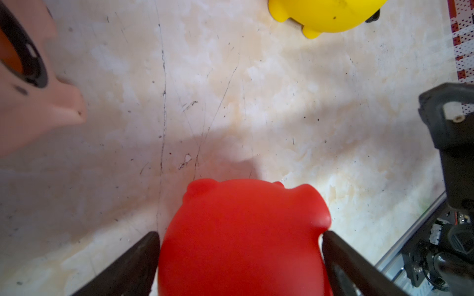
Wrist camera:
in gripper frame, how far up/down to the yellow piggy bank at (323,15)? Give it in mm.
120 millimeters up

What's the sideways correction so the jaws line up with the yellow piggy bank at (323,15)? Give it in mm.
80 millimeters to the right

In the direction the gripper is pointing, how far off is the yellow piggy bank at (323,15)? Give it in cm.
Around 13.1 centimeters

